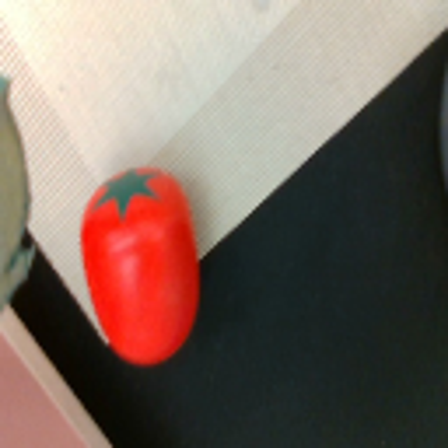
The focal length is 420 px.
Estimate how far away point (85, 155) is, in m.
0.188
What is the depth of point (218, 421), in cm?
22.8
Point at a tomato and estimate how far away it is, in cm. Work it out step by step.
Pixel: (141, 260)
Endpoints: (89, 275), (193, 257)
Apparent span = √((193 - 89)² + (275 - 257)²) = 106 px
True span ≈ 4.1 cm
Depth = focal length × true span / apparent span = 420 × 4.1 / 106 = 16.2 cm
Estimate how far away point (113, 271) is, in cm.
16.3
